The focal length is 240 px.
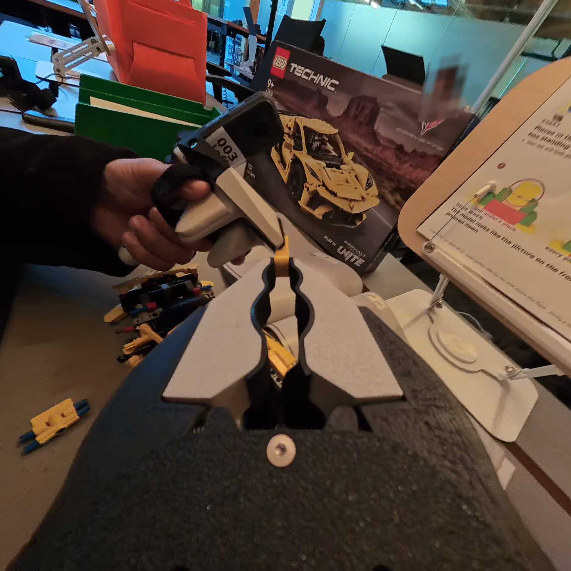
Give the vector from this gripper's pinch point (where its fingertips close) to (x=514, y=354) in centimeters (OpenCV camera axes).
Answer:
(129.0, 40.0, 119.4)

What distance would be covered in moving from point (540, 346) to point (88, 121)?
67.9 centimetres

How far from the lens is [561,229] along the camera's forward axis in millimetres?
230

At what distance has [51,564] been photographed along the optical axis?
37mm

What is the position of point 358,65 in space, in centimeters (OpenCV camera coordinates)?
(121.8, -365.0, 398.1)

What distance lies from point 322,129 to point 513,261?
34.4 centimetres

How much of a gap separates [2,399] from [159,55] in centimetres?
104.0

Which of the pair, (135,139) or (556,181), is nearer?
(556,181)

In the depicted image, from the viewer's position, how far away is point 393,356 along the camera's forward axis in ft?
0.24

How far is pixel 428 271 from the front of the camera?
6.419 feet

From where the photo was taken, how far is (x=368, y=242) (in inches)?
16.14

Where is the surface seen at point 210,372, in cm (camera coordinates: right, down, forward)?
(-2.2, 2.5, 7.0)

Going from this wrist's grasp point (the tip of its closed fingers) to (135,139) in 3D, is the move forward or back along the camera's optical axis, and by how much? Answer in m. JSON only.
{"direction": "forward", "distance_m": 0.291}

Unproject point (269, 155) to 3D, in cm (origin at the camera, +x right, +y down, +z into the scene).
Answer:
(-3.4, -28.0, 51.5)

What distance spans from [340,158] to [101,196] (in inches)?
13.78

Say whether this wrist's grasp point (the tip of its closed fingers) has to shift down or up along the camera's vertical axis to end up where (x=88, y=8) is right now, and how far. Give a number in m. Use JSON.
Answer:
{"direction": "up", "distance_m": 0.698}

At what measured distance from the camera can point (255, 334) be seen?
0.272 feet

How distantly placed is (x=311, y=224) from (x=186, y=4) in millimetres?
885

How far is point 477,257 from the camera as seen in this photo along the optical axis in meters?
0.27

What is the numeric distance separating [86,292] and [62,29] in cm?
312.7

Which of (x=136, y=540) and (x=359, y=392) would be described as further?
(x=359, y=392)

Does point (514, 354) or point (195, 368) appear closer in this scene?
point (195, 368)

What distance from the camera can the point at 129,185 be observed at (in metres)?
0.20

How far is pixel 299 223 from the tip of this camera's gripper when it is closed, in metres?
0.37

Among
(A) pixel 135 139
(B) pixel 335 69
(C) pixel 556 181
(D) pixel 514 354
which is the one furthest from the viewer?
(D) pixel 514 354

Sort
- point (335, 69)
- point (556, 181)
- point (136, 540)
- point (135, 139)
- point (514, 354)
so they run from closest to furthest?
point (136, 540) < point (556, 181) < point (335, 69) < point (135, 139) < point (514, 354)

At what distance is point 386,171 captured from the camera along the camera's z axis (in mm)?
362
